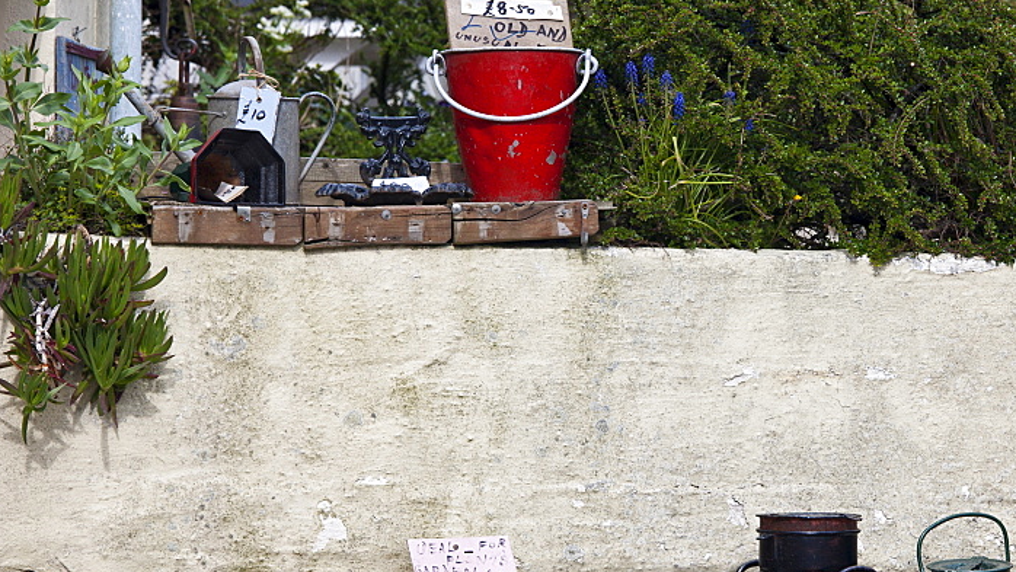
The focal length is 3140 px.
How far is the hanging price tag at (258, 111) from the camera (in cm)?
1072.7
